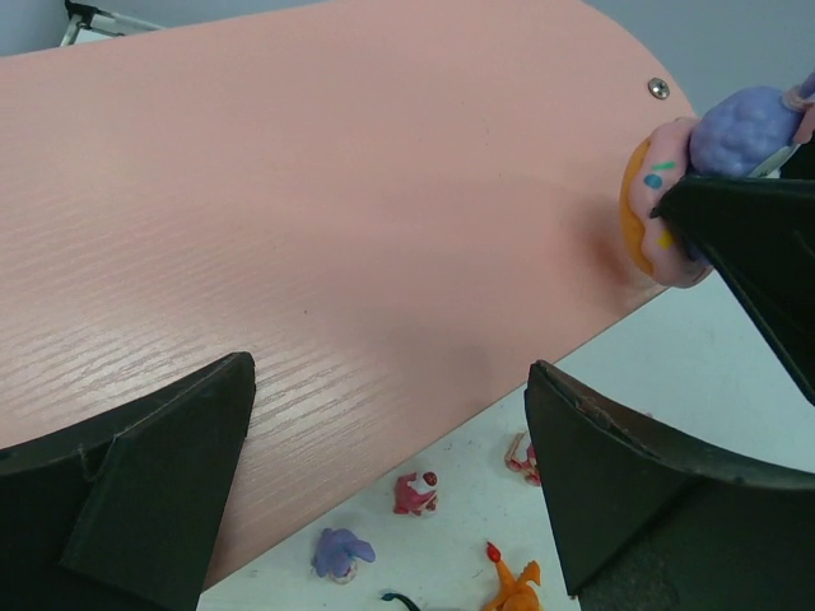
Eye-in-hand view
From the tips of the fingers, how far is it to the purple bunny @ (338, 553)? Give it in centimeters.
33.7 cm.
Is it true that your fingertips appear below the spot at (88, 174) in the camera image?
Yes.
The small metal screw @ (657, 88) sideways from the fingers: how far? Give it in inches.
Right: 5.3 in.
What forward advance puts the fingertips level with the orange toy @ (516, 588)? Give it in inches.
0.6 in.
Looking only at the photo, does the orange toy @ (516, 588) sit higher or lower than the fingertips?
Lower.
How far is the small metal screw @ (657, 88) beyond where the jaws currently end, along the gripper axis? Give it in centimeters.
17.6 cm.
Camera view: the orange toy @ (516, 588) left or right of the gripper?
Right.
